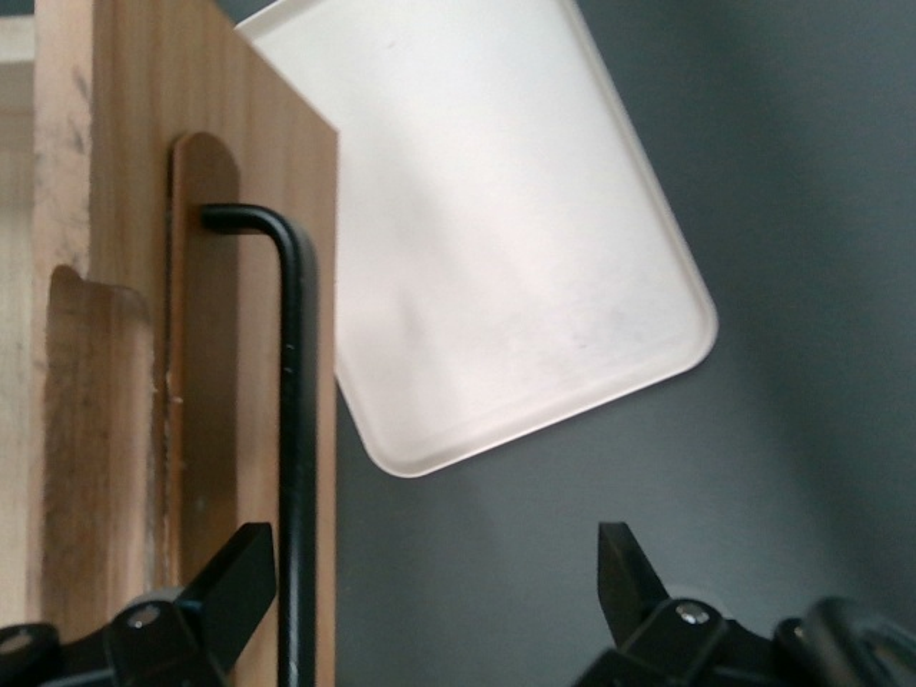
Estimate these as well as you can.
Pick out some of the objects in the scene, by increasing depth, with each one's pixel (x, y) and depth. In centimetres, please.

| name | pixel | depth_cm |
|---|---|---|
| wooden drawer | [96, 96] | 12.3 |
| white plastic tray | [513, 261] | 41.5 |

